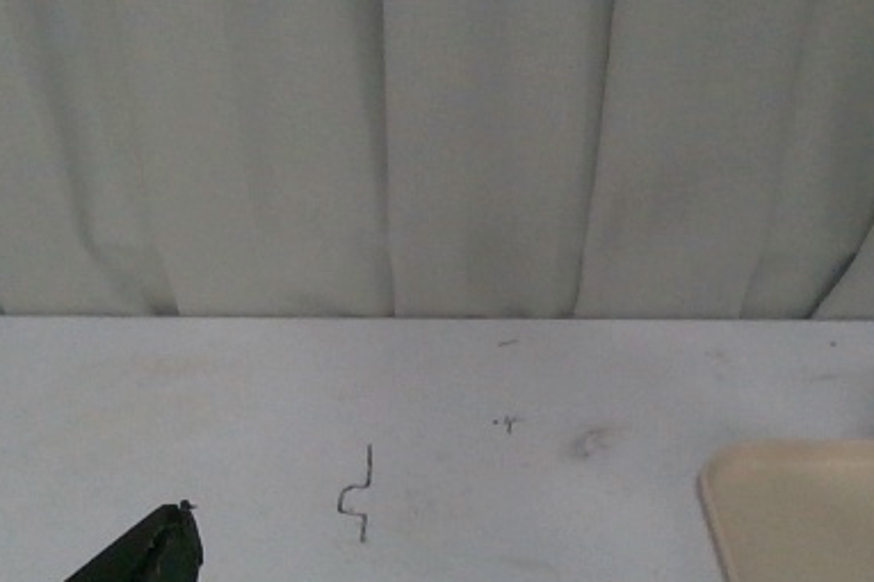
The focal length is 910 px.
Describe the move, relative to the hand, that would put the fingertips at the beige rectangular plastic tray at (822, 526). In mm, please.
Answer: 168 right, 248 down, 255 forward
